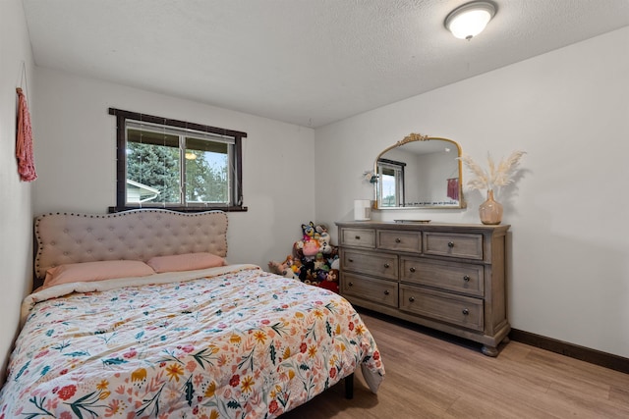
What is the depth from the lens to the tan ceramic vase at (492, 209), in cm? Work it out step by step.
Edges: (490, 189), (490, 225)
True size across the view: about 31.2 cm
Apparent size = 225 - 189 = 36 px
Focal length: about 290 px
Distance = focal length * true size / apparent size = 290 * 31.2 / 36 = 251.3 cm
